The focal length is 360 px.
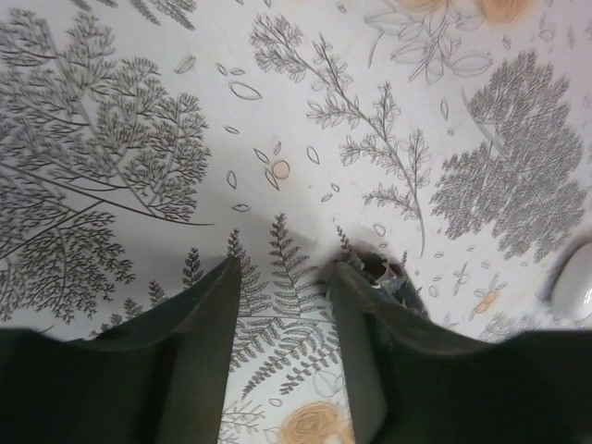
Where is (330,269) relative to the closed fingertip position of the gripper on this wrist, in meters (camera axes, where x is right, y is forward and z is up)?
(0.021, 0.021, -0.003)

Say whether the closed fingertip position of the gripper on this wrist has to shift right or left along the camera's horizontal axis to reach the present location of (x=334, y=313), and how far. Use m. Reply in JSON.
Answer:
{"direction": "right", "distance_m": 0.022}

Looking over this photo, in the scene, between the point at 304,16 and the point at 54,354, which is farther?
the point at 304,16

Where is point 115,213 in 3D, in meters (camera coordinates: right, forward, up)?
(-0.061, 0.128, 0.004)

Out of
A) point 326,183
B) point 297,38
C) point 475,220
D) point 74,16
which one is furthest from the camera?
point 475,220

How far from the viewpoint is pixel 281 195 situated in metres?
0.146

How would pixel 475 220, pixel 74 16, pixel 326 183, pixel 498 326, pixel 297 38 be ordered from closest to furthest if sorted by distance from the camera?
pixel 74 16
pixel 297 38
pixel 326 183
pixel 475 220
pixel 498 326

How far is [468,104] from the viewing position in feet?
0.518

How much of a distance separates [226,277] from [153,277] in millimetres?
38

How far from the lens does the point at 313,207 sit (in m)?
0.153

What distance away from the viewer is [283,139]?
137 mm

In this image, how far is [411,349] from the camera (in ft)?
0.203

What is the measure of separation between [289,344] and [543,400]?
15.6 centimetres

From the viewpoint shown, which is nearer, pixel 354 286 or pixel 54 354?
pixel 54 354

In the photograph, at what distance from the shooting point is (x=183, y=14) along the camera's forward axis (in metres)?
0.110

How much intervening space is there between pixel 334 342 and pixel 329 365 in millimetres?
16

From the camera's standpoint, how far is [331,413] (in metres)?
0.216

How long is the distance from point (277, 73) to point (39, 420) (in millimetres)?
118

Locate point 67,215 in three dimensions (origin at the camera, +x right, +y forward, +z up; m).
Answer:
(-0.076, 0.123, 0.004)

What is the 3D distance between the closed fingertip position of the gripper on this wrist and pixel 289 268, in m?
0.013

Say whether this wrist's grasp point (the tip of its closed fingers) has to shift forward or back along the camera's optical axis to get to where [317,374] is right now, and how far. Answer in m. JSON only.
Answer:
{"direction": "forward", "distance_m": 0.048}

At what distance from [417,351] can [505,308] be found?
0.696 ft

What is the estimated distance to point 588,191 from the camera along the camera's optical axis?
21.0 cm

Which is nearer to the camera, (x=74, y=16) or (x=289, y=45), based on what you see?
(x=74, y=16)

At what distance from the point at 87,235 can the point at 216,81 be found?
70 millimetres

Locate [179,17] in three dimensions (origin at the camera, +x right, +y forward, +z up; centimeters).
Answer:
(-3.3, 11.0, 6.4)

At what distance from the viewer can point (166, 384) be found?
6.5 centimetres
